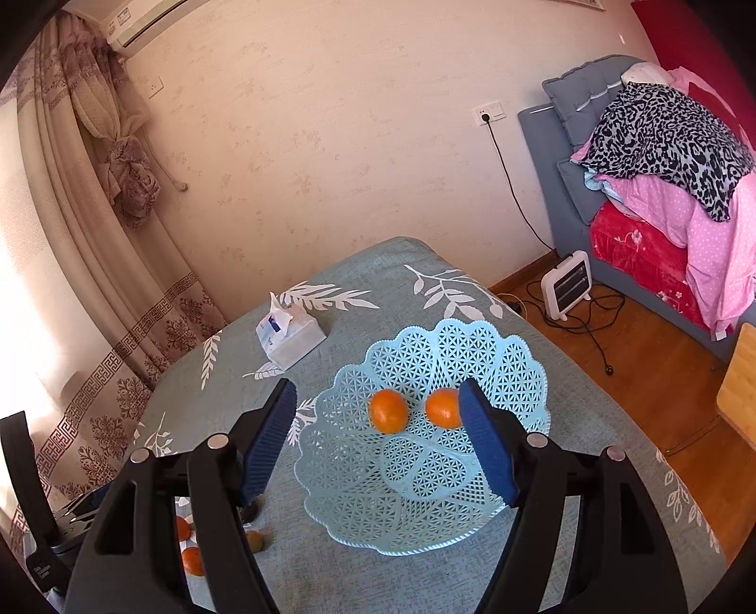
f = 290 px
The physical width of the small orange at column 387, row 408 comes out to 0.037 m.
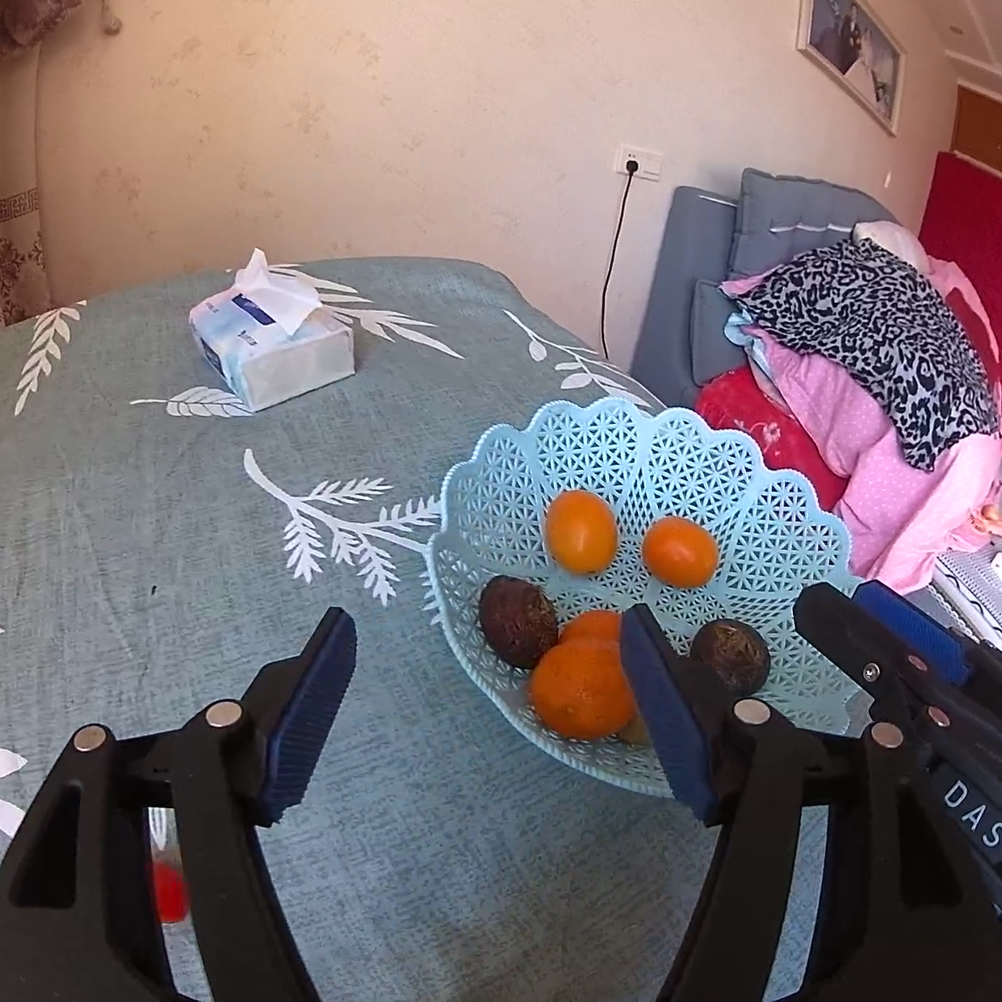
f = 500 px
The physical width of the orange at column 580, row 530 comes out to 0.036 m.
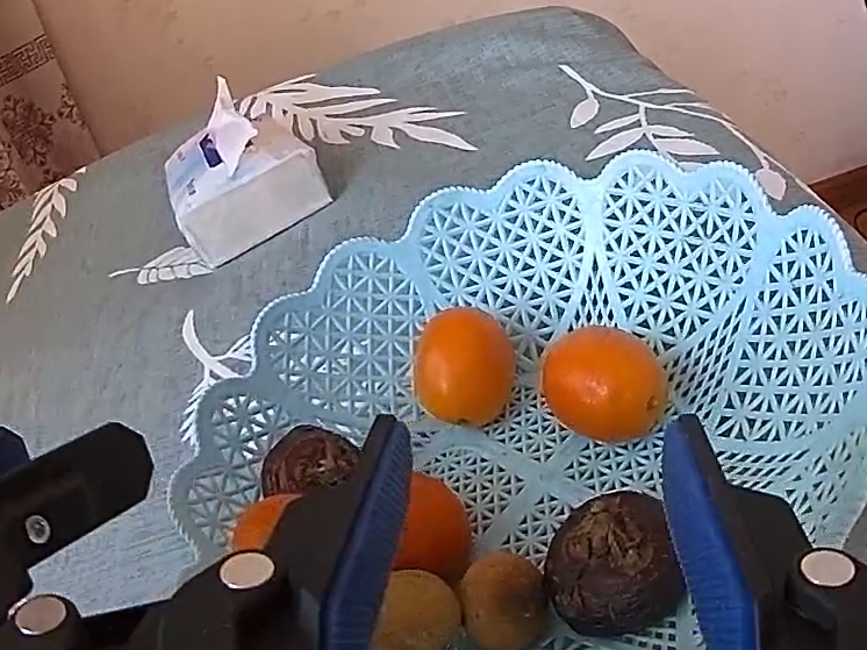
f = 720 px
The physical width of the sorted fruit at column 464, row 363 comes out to 0.036 m.
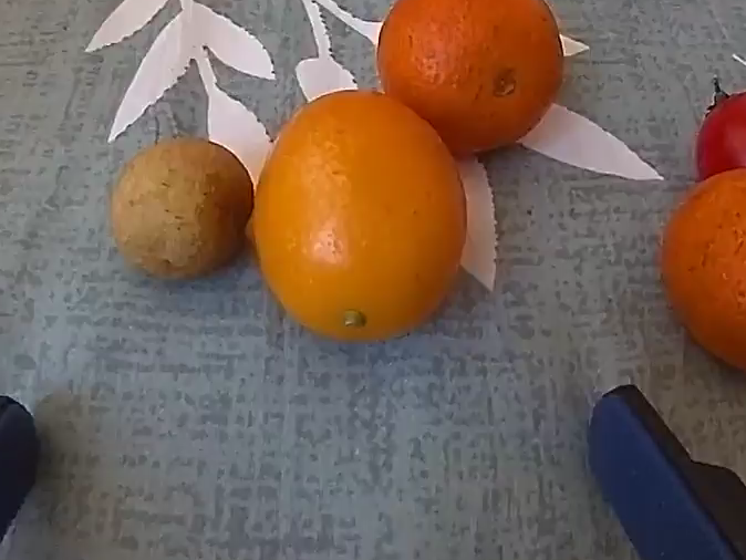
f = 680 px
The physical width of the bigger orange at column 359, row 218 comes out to 0.034 m.
